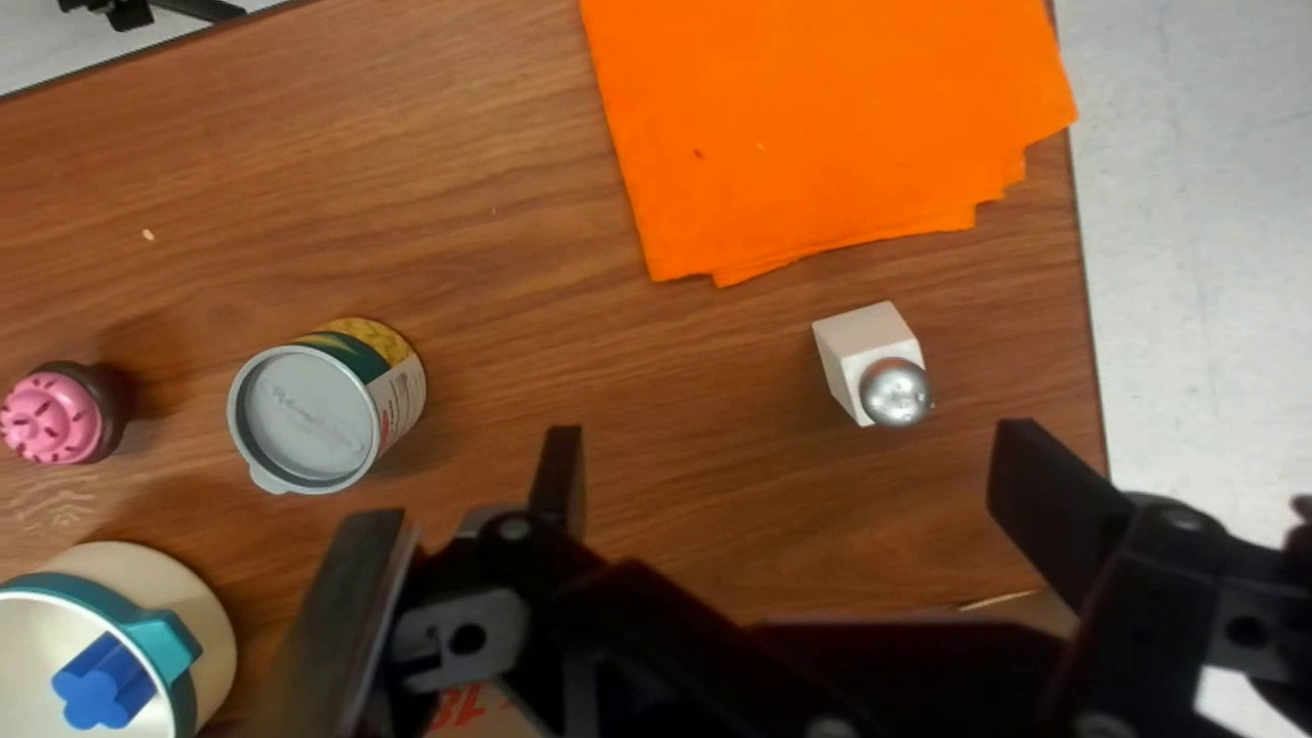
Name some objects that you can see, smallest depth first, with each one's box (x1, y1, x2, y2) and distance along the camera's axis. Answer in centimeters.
1. silver metal ball: [858, 358, 933, 427]; 28.4 cm
2. white block: [812, 301, 925, 426]; 30.7 cm
3. orange cloth: [581, 0, 1075, 286]; 31.8 cm
4. can with grey lid: [228, 318, 426, 494]; 31.9 cm
5. pink toy cupcake: [0, 361, 127, 464]; 33.8 cm
6. white and teal cup: [0, 542, 237, 738]; 34.6 cm
7. blue plastic block: [51, 632, 156, 730]; 37.7 cm

